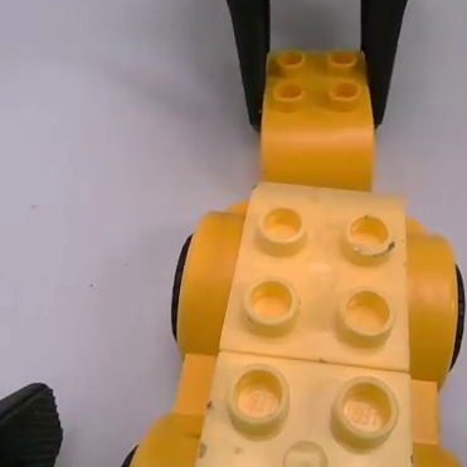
* **Wrist-cam up/down from the tool axis toward the yellow studded block seen at column 320, row 287:** Up
* **gripper lateral delta to the yellow studded block seen at column 320, row 287:** 0.4 centimetres right
